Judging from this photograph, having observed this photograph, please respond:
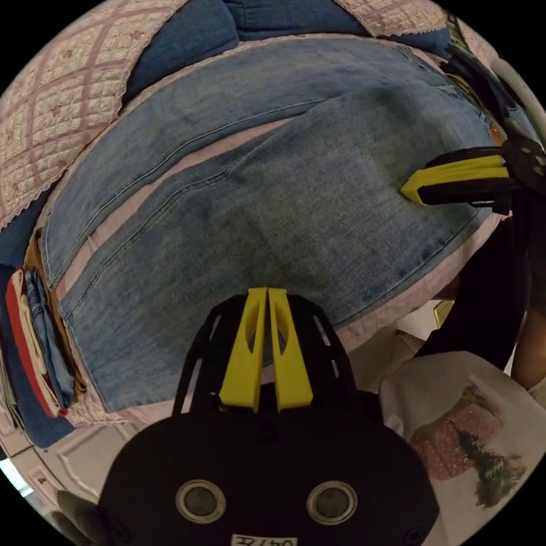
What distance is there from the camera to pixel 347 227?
0.227m

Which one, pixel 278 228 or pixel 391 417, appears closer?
pixel 278 228

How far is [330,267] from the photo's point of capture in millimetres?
225

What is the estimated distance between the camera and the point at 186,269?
23.6 cm

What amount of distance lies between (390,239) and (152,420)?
0.543m

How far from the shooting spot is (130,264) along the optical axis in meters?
0.242

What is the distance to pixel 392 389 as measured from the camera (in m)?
0.355

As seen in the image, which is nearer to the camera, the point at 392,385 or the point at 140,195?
the point at 140,195

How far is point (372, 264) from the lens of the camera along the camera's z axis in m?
0.222

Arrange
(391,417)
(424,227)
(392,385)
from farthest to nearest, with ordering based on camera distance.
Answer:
(392,385), (391,417), (424,227)

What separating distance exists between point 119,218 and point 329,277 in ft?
1.186

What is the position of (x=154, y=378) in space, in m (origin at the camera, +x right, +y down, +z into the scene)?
(-0.196, 0.169, 0.236)

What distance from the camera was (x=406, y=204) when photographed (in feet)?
0.732

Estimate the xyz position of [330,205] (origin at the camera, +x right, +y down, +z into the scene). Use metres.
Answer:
(0.075, -0.089, 0.229)

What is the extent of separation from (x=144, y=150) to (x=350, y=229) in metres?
0.393

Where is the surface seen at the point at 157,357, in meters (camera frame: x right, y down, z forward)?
(-0.181, 0.128, 0.234)

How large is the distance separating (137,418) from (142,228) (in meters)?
0.403

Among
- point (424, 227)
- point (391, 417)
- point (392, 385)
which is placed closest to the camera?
point (424, 227)

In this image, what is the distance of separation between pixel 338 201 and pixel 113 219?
377 mm

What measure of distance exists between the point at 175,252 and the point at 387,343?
1062mm

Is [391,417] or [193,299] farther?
[391,417]

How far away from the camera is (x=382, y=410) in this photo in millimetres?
326

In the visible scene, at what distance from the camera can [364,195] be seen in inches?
8.95
